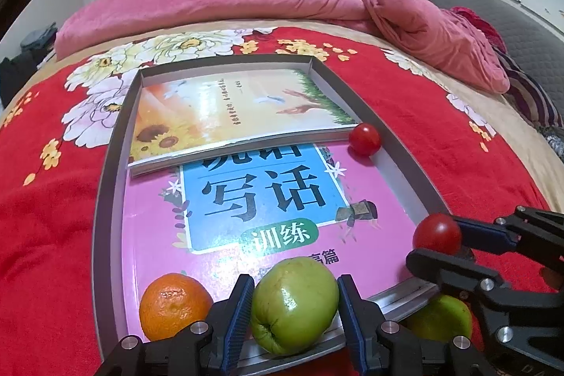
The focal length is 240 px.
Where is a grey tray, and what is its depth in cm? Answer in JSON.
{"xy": [105, 201], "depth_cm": 11.7}
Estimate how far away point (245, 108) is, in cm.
20.7
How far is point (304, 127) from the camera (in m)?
0.200
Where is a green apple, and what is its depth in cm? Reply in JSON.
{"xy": [294, 305], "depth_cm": 9.2}
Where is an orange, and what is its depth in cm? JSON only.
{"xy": [170, 305], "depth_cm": 9.0}
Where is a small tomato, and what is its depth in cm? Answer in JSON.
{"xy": [365, 139], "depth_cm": 19.7}
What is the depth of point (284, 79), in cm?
25.4
